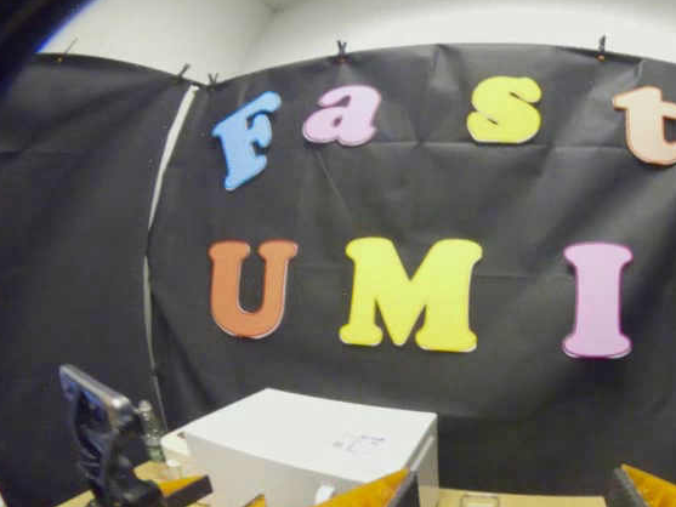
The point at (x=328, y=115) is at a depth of 45.3 inches.
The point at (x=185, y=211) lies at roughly 51.5 inches from the camera.
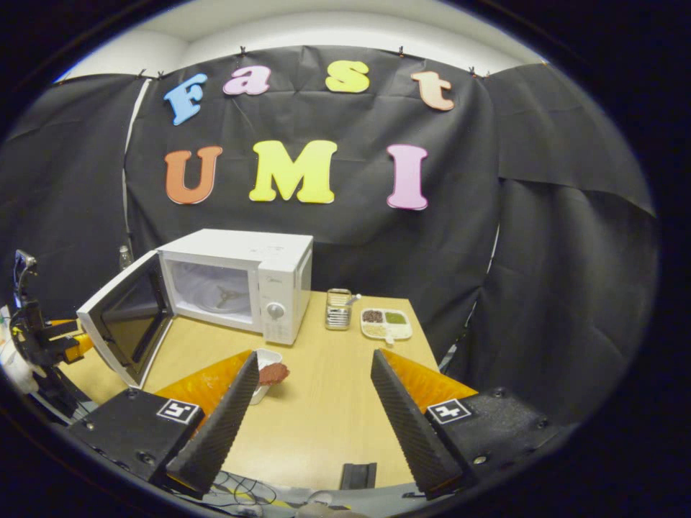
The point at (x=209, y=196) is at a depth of 35.0 inches.
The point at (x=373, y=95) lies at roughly 30.1 inches from the camera.
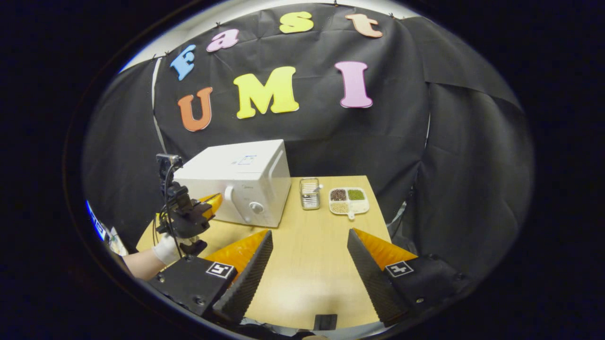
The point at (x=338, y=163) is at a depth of 34.1 inches.
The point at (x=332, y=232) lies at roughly 19.2 inches from the camera.
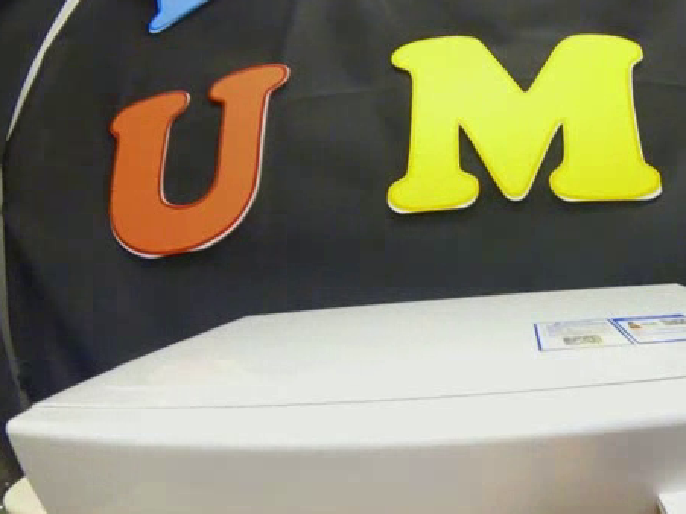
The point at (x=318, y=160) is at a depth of 24.9 inches.
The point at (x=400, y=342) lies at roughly 9.2 inches from the camera.
